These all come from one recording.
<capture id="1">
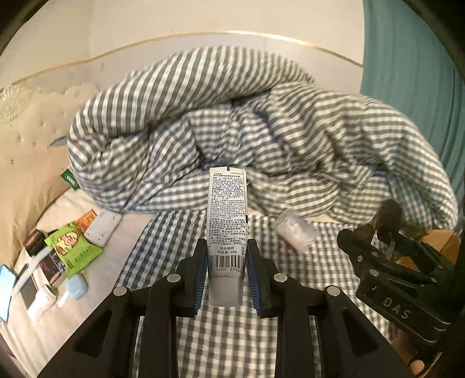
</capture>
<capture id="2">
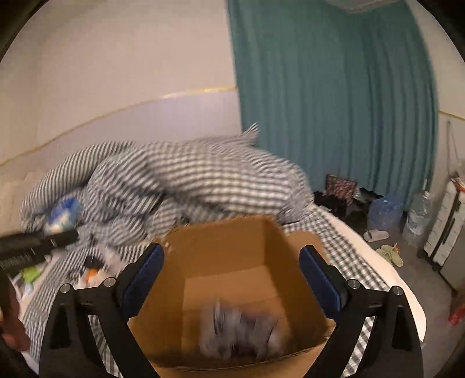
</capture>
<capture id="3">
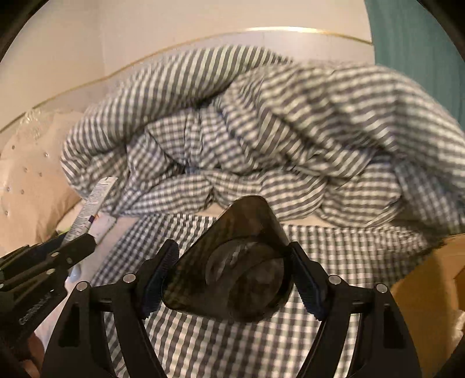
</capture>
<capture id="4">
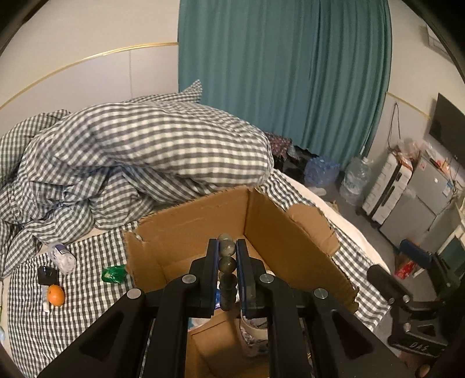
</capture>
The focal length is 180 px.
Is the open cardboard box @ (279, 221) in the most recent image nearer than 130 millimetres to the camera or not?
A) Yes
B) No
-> B) No
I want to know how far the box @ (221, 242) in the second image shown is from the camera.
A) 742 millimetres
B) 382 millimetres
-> B) 382 millimetres
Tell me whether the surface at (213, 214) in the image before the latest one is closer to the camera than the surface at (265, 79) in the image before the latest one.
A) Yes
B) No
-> B) No
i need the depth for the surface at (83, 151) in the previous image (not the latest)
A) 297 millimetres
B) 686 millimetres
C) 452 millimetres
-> A) 297 millimetres
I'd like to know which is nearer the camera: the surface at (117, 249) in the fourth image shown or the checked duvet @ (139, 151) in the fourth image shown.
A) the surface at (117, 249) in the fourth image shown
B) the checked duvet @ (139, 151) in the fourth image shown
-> B) the checked duvet @ (139, 151) in the fourth image shown
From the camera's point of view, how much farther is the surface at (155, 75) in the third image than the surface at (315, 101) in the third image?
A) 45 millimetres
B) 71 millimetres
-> A) 45 millimetres
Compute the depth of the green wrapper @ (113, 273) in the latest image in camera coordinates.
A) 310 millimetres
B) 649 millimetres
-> A) 310 millimetres
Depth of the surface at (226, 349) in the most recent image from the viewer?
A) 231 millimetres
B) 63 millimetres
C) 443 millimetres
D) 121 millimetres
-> A) 231 millimetres
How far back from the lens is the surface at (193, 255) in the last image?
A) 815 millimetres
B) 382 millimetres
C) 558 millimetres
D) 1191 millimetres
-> B) 382 millimetres
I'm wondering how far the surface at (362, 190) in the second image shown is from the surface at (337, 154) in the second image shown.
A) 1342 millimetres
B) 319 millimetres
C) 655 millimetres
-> C) 655 millimetres
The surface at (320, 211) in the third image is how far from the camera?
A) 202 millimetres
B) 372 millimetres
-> B) 372 millimetres
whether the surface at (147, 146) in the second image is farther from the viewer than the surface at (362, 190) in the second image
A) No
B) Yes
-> A) No
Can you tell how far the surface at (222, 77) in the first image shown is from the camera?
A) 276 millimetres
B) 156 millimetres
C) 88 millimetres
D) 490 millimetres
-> A) 276 millimetres
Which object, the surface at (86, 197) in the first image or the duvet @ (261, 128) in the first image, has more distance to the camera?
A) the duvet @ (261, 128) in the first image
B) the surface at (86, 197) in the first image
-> B) the surface at (86, 197) in the first image
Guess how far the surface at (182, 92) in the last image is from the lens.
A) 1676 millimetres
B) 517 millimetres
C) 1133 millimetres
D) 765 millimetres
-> D) 765 millimetres
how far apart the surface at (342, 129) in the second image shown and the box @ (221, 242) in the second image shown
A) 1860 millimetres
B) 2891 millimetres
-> A) 1860 millimetres
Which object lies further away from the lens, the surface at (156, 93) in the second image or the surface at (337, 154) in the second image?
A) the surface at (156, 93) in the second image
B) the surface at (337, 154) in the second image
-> B) the surface at (337, 154) in the second image
